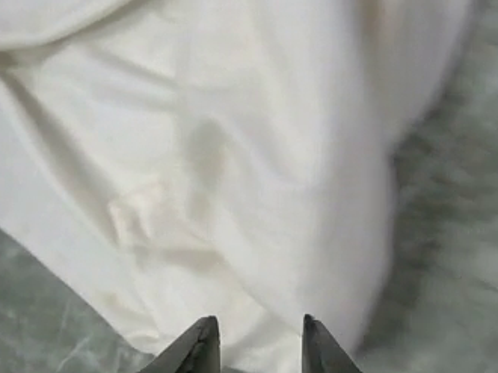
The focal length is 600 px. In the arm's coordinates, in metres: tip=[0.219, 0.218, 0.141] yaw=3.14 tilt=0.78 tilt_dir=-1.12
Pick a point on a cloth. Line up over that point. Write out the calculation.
Cloth: at (11, 14)
Going straight down, the gripper lands at: (349, 273)
Offset right in the picture: about -0.207 m
Offset up in the picture: about 0.117 m
Picture right, in the arm's axes = (cos(yaw), sin(yaw)) = (cos(3.14), sin(3.14)) = (-1.000, 0.002)
Picture up, in the arm's axes = (-sin(yaw), cos(yaw)) = (-0.002, -1.000)
Move = offset right * picture right + offset up * picture up = -0.207 * (-1.000, 0.002) + 0.117 * (-0.002, -1.000) = (0.207, -0.117) m
New position = tip + move = (0.219, 0.218) + (0.207, -0.117) = (0.426, 0.101) m
Length of the move = sqrt(0.207^2 + (-0.117)^2) = 0.238 m
Already lined up (within 0.02 m)? 0.238 >= 0.02, so no
